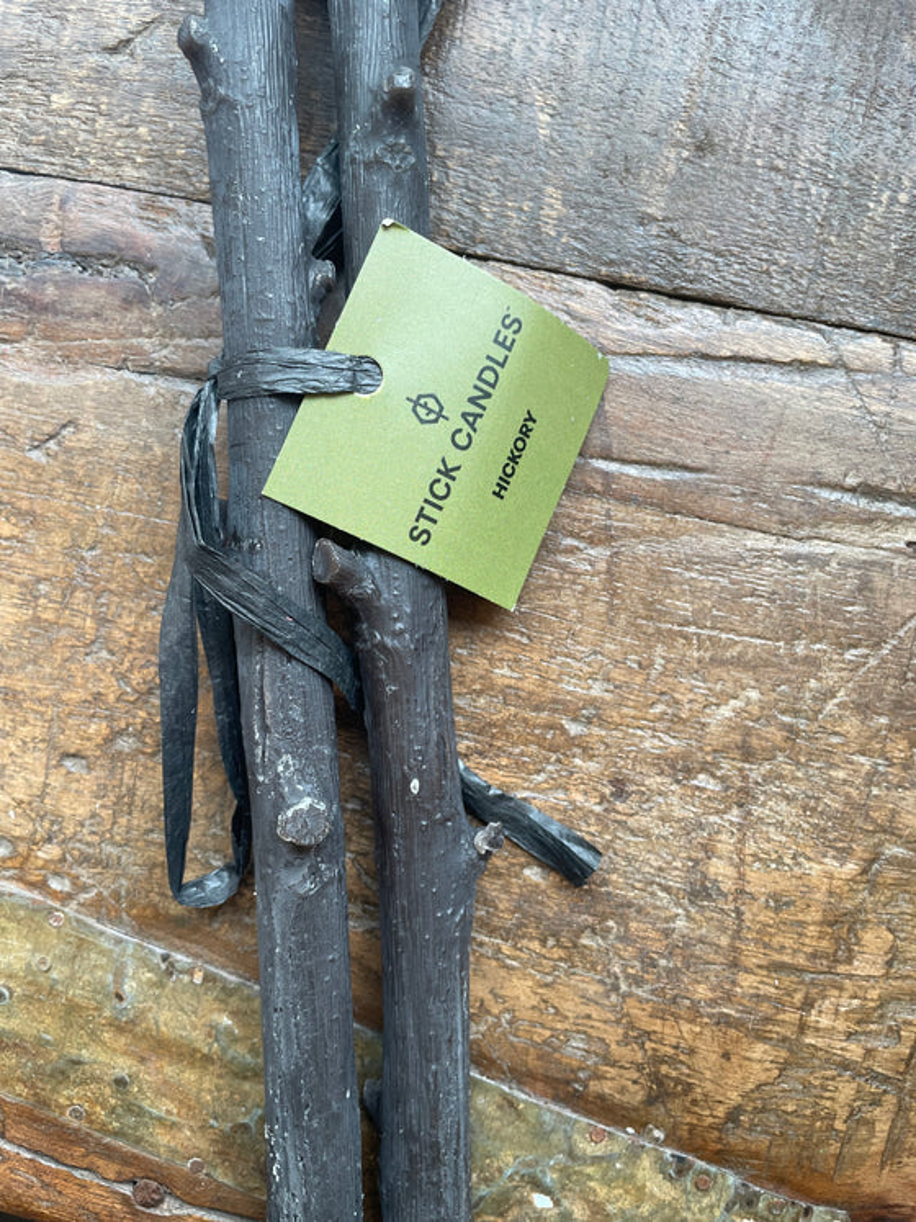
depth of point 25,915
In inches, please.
Somewhere near 13.0 inches.
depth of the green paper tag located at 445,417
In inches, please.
Somewhere near 11.9 inches.
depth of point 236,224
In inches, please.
Somewhere near 11.6 inches.
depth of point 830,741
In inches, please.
Somewhere near 12.9 inches.
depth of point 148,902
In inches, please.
Somewhere near 13.0 inches.
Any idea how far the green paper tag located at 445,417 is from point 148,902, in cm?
~13.0 centimetres
